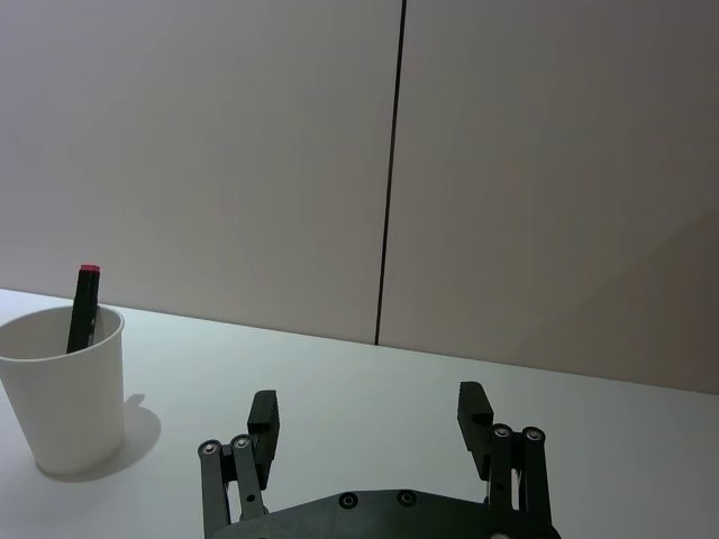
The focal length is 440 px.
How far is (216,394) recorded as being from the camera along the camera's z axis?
45.2 centimetres

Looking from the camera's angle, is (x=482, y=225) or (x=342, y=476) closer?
(x=342, y=476)

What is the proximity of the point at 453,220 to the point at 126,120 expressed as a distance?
40.6 centimetres

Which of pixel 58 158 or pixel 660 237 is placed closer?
pixel 660 237

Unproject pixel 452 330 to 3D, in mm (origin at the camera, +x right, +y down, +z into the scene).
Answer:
(114, 73, 531)

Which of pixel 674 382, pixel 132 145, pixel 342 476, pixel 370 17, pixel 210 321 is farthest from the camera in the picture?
pixel 210 321

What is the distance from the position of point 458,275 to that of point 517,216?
91 mm

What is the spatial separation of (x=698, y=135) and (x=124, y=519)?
1.891ft

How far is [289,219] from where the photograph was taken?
0.53 metres

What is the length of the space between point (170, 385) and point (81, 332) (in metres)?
0.13

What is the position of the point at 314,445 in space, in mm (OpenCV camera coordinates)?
(-39, 157, 395)

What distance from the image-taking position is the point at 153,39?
488 mm

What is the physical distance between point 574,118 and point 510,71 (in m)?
0.08

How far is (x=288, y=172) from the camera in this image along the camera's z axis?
20.06 inches

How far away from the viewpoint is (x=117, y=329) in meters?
0.36

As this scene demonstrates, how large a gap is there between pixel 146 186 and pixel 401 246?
0.33 metres

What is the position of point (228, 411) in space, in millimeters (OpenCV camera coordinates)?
(-125, 138, 429)

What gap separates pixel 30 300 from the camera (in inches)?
24.61

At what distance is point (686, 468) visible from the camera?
15.33 inches

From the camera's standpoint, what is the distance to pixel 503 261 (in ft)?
1.60

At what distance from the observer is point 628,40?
389mm

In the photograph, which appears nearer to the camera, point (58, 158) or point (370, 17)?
point (370, 17)

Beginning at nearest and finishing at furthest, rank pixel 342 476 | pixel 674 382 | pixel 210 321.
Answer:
pixel 342 476 < pixel 674 382 < pixel 210 321
